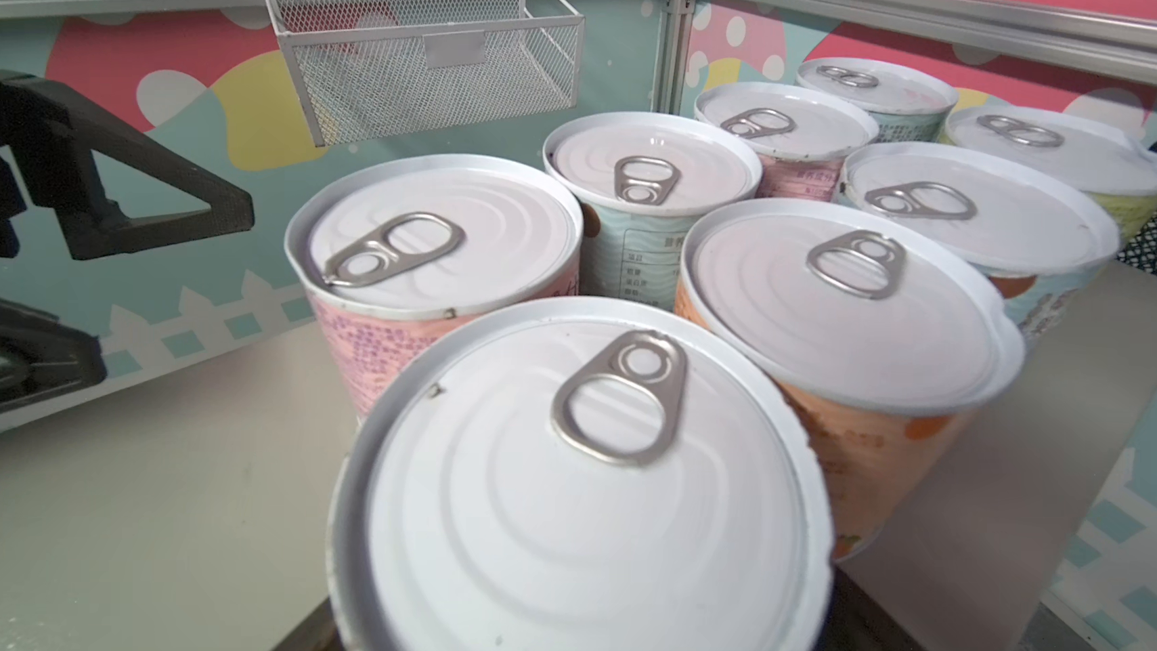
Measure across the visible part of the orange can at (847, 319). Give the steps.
Physical size ≈ 7.5 cm
Endpoints: (770, 199), (938, 458)
Size in pixels = √((938 − 770)² + (458 − 199)²) = 309 px
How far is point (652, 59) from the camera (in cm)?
67.6
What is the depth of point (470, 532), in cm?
6.5
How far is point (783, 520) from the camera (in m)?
0.068
